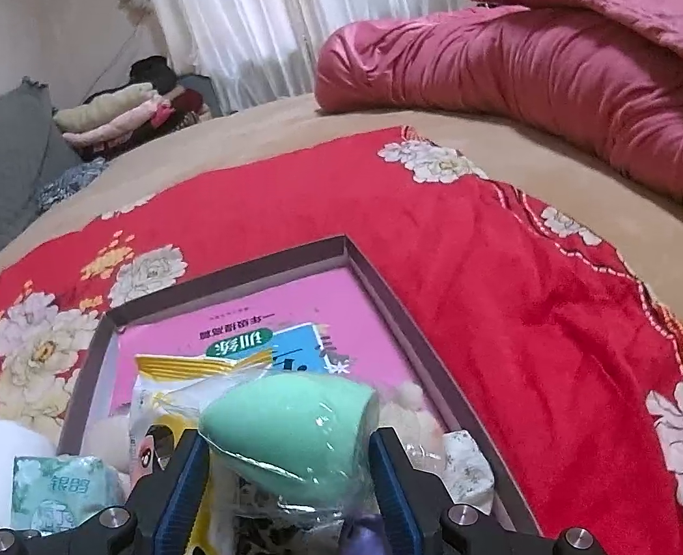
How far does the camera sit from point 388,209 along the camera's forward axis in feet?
1.455

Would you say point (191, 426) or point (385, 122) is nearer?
point (191, 426)

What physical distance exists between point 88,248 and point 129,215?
97 millimetres

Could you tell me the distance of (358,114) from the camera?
99.3 centimetres

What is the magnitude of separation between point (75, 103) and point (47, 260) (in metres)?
2.219

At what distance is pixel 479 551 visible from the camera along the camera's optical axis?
61mm

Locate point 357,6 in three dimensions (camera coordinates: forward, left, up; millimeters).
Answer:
(2385, -174, 1930)

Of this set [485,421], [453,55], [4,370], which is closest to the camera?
[485,421]

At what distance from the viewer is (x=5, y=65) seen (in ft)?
4.441

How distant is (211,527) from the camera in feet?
0.344

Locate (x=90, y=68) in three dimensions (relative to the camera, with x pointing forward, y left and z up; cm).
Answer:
(212.0, 164.5, 154.2)

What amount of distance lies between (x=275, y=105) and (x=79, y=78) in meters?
1.791

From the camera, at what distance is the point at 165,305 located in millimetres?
322

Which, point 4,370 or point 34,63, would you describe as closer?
point 4,370

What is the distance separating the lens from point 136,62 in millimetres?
2236

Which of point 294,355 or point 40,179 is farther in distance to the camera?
point 40,179

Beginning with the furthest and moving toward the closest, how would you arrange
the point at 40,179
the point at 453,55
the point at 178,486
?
1. the point at 40,179
2. the point at 453,55
3. the point at 178,486

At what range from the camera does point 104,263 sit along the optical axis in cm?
49.7

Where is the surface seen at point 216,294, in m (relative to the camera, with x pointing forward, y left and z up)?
(0.329, 0.105, -0.013)

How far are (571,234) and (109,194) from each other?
0.989m

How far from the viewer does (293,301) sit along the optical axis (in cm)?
31.6

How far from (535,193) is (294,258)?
0.981 ft

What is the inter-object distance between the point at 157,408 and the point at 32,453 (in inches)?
4.37
